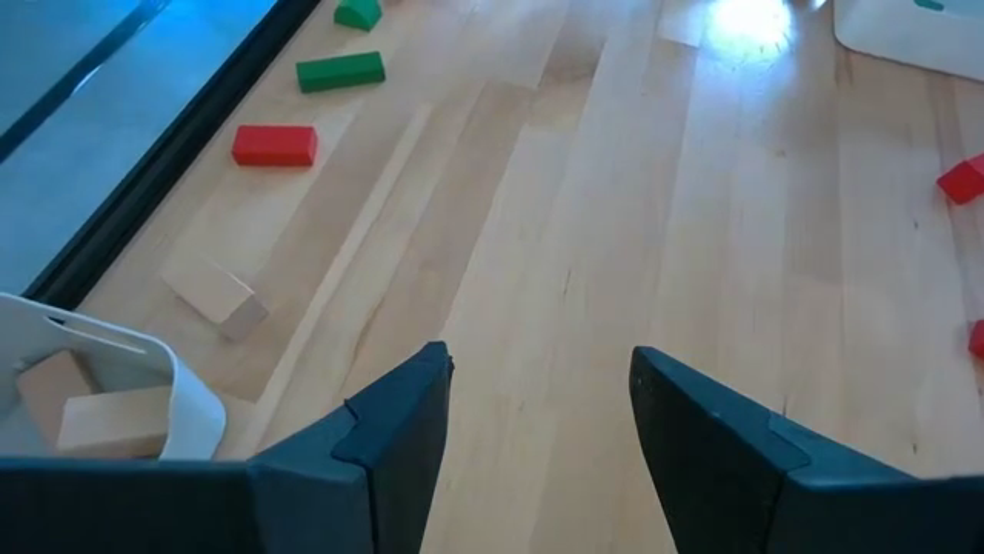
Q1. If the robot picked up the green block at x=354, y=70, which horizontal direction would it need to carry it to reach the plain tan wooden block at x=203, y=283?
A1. left

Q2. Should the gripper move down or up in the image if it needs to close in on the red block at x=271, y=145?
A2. up

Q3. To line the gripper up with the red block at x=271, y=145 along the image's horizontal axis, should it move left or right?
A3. left

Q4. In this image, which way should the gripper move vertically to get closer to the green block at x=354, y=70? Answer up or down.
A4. up

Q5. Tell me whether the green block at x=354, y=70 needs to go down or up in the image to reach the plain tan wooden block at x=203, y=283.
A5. down

